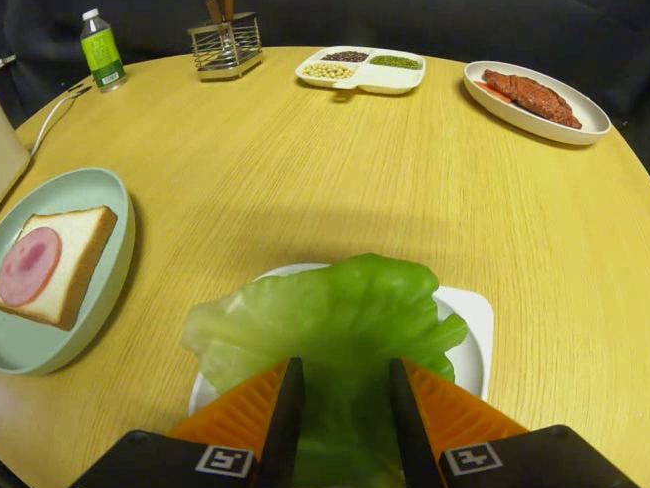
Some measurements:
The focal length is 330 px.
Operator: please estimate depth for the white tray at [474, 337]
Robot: 15.2 cm.
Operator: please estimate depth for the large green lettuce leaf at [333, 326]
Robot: 15.0 cm.
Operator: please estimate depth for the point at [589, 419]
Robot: 10.8 cm.
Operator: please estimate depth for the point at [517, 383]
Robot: 13.4 cm.
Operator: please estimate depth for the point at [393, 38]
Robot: 47.1 cm.
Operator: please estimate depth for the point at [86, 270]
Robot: 18.7 cm.
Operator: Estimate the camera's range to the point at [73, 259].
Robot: 18.2 cm.
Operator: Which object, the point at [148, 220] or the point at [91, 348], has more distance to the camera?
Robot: The point at [148, 220].
